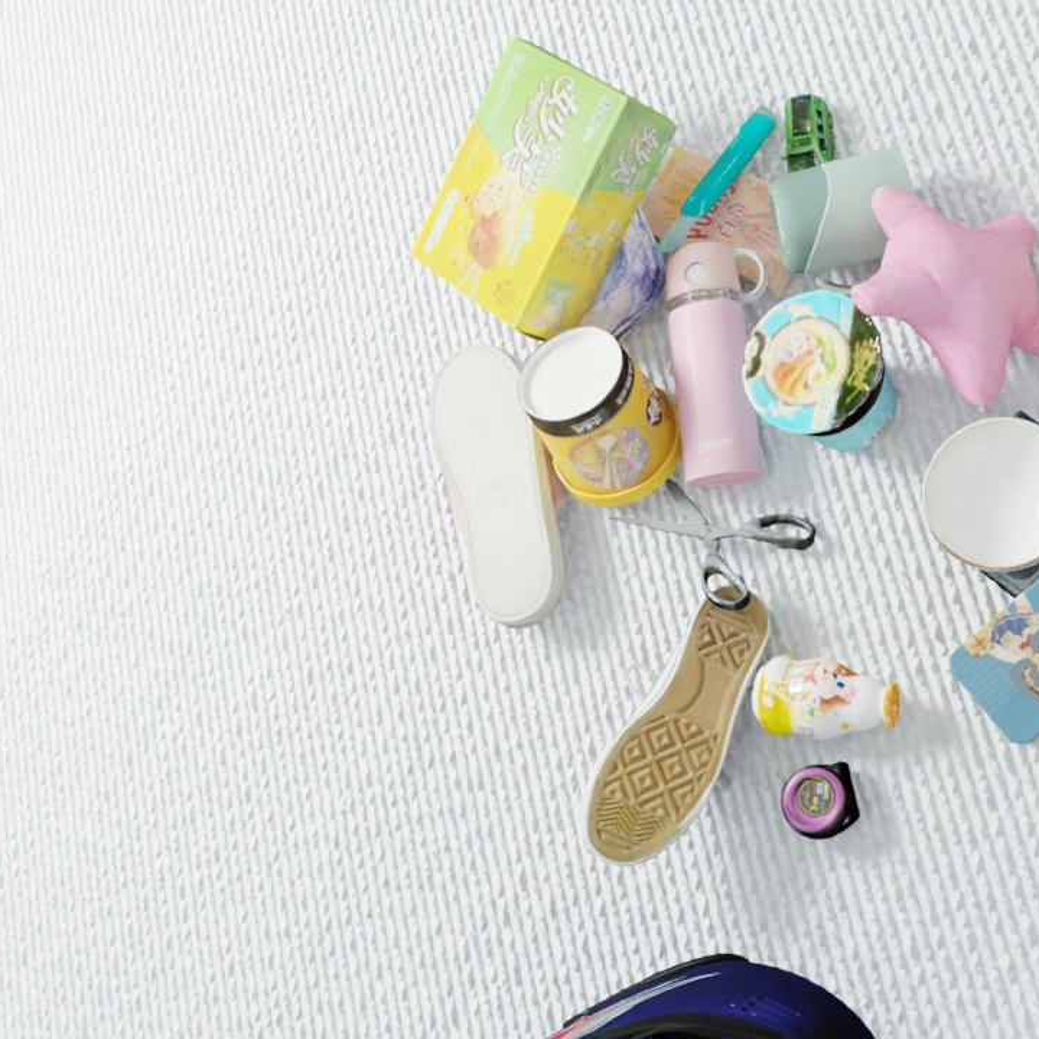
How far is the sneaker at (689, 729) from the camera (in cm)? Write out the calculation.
Edges: (763, 603), (603, 858)
Real size across the line of sight: about 23.8 cm
Apparent size = sqrt((763 - 603)^2 + (858 - 603)^2) = 301 px
Focal length: about 1320 px
Depth = focal length * real size / apparent size = 1320 * 23.8 / 301 = 104.4 cm
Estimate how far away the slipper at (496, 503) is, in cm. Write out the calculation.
Edges: (466, 347), (538, 621)
Real size across the line of sight: about 25.1 cm
Apparent size = sqrt((538 - 466)^2 + (621 - 347)^2) = 283 px
Depth = focal length * real size / apparent size = 1320 * 25.1 / 283 = 117.1 cm
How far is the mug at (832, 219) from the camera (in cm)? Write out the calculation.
Edges: (774, 224), (911, 189)
Real size across the line of sight: about 11.5 cm
Apparent size = sqrt((911 - 774)^2 + (224 - 189)^2) = 141 px
Depth = focal length * real size / apparent size = 1320 * 11.5 / 141 = 107.7 cm
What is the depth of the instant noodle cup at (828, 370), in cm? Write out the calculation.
Edges: (830, 290), (831, 449)
Real size across the line of sight: about 12.4 cm
Apparent size = sqrt((831 - 830)^2 + (449 - 290)^2) = 159 px
Depth = focal length * real size / apparent size = 1320 * 12.4 / 159 = 102.9 cm
